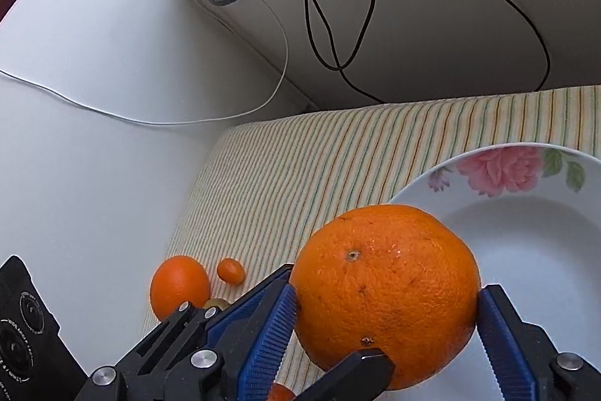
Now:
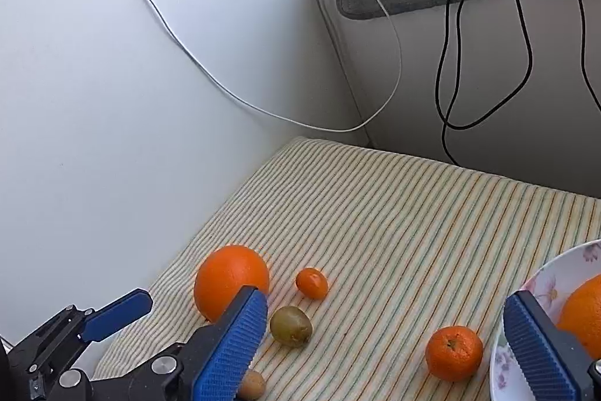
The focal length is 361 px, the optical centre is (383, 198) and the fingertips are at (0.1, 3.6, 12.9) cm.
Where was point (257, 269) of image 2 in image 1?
[193, 272]
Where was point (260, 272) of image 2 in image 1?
[198, 274]
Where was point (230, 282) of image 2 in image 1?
[172, 291]
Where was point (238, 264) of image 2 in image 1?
[177, 272]
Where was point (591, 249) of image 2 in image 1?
[438, 175]
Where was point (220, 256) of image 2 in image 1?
[163, 270]
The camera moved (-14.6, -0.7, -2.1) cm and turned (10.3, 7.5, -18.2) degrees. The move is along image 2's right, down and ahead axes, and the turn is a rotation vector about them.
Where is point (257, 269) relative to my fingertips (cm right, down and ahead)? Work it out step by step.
Match in image 1: (193, 272)
Lens distortion: too large to triangulate
Depth ≈ 29.2 cm
Right of the camera ≈ -10.8 cm
Down from the camera ≈ 6.0 cm
From the fingertips = (right, down, depth) − fingertips = (-10.8, 6.0, 29.2) − (0.1, 3.6, 12.9) = (-10.9, 2.4, 16.3) cm
Between the fingers? no
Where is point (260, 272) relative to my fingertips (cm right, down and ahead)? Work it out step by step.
Match in image 1: (198, 274)
Lens distortion: too large to triangulate
Depth ≈ 29.3 cm
Right of the camera ≈ -10.5 cm
Down from the camera ≈ 6.4 cm
From the fingertips = (right, down, depth) − fingertips = (-10.5, 6.4, 29.3) − (0.1, 3.6, 12.9) = (-10.6, 2.8, 16.4) cm
Between the fingers? no
